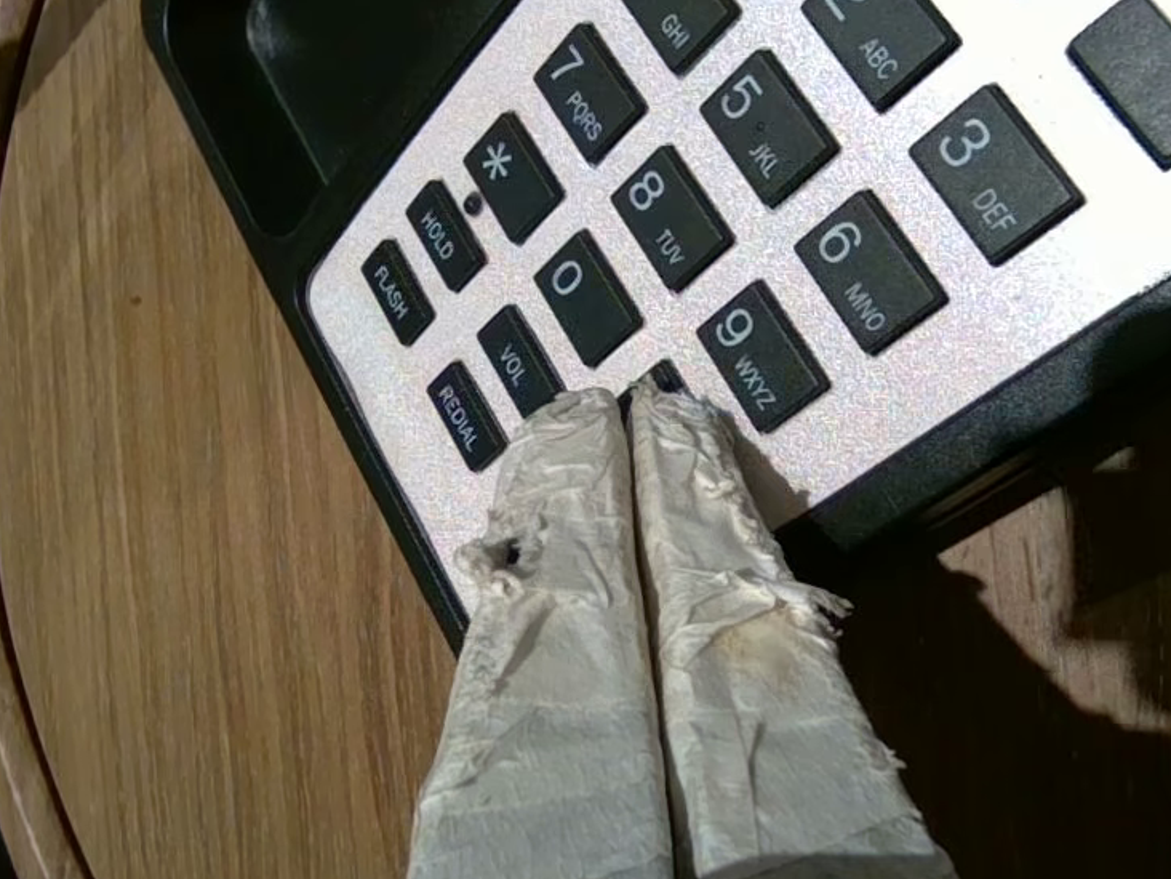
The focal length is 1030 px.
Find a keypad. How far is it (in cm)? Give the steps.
Pixel: (775, 138)
Opposite edges: (730, 155), (806, 100)
Size in the image = sqrt((806 - 730)**2 + (155 - 100)**2) = 94 px
Real size ~ 1.0 cm
Distance = focal length * real size / size in the image = 1030 * 1.0 / 94 = 11.0 cm
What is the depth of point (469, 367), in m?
0.151
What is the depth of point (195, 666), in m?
0.236
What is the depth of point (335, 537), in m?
0.212
